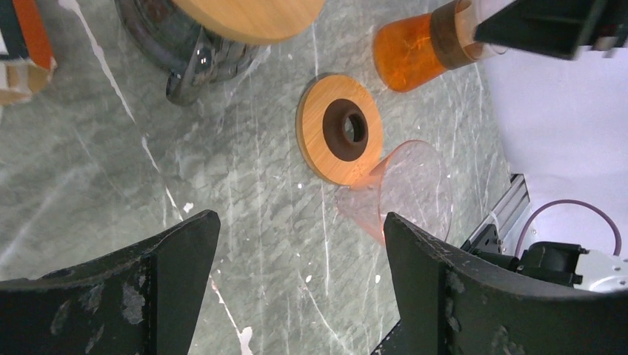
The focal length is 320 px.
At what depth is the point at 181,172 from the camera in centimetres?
25.4

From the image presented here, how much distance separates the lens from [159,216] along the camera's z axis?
243 millimetres

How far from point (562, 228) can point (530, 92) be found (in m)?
0.30

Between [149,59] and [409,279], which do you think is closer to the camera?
[409,279]

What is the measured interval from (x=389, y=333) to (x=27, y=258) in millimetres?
371

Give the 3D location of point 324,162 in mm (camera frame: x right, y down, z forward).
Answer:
(12, -18, 330)

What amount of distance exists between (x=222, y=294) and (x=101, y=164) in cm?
13.9

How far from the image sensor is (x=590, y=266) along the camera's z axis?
1.276ft

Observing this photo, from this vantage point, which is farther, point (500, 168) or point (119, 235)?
point (500, 168)

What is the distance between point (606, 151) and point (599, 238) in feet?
0.62

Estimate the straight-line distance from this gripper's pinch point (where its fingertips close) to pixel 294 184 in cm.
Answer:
17.2

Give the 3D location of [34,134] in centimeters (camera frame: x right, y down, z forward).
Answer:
(-17.6, -2.8, 19.9)

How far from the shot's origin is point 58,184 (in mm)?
206

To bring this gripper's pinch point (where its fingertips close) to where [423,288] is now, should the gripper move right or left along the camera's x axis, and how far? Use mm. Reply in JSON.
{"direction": "right", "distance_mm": 40}

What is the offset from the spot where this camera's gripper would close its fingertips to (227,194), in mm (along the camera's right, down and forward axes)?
(-68, -5, 127)

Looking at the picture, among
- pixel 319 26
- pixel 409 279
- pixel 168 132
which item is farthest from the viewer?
pixel 319 26

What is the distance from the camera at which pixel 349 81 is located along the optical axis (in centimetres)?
35.6

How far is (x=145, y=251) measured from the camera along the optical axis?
0.301ft

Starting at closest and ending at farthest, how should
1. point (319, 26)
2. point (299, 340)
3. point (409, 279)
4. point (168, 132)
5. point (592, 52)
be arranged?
point (409, 279) → point (168, 132) → point (299, 340) → point (319, 26) → point (592, 52)

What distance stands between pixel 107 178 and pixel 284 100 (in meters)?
0.17

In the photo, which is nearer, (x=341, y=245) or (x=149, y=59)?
(x=149, y=59)

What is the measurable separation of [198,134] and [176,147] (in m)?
0.02

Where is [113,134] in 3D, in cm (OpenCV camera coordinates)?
(-14.2, -3.2, 22.6)

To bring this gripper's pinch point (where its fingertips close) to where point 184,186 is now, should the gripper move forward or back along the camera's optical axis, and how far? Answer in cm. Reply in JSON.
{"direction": "forward", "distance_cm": 10.6}

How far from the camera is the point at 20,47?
158mm

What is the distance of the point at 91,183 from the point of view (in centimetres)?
21.7

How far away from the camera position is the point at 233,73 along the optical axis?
0.26 metres
